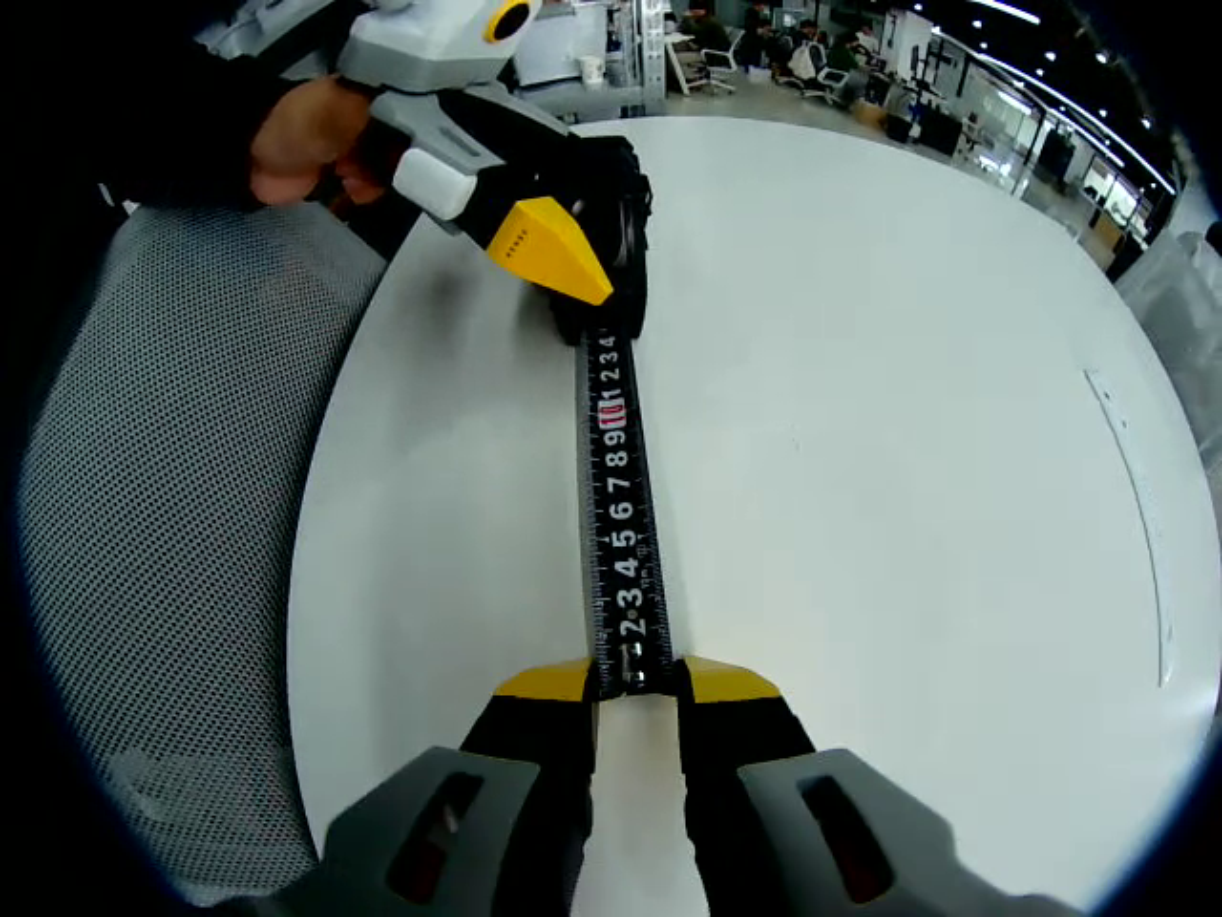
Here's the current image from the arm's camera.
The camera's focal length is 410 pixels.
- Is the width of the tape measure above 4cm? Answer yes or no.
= no
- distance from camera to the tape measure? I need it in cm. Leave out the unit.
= 12.0
